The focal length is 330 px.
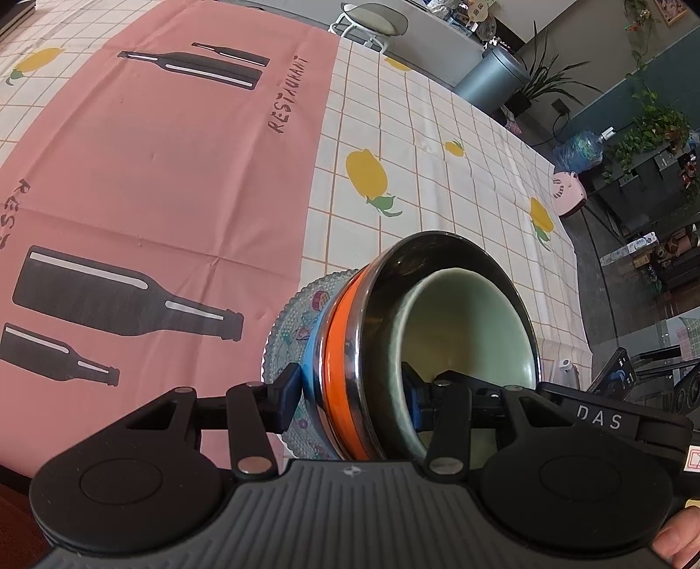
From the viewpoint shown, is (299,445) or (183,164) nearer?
(299,445)

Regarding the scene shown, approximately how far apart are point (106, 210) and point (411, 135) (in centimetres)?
34.7

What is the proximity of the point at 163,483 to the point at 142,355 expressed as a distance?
0.503 ft

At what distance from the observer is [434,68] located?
1.40 m

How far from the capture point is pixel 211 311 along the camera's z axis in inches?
7.92

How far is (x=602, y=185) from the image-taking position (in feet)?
6.56

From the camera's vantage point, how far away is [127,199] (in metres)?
0.19

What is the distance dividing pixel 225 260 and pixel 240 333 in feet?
0.17

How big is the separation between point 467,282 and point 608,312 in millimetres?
2186

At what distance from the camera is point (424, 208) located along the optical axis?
1.105 feet

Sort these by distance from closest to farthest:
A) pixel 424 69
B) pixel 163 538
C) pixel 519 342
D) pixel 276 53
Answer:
1. pixel 163 538
2. pixel 519 342
3. pixel 276 53
4. pixel 424 69

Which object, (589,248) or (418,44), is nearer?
(418,44)

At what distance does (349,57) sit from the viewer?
39.1 cm

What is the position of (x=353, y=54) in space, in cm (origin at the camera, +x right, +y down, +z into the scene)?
(0.4, -36.2, 40.1)

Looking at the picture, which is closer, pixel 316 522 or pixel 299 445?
pixel 316 522

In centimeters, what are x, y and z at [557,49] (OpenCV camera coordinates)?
(126.5, -148.7, 127.2)

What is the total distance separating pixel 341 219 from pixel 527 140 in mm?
2106

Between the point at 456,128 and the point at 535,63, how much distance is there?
5.709 feet

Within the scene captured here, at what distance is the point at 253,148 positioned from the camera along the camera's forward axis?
260 mm

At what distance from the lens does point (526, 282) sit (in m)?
0.39

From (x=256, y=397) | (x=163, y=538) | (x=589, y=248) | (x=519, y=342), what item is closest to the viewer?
(x=163, y=538)

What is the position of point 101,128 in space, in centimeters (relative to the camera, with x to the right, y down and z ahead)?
(-21.6, -14.2, 19.4)

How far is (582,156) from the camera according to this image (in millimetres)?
1829
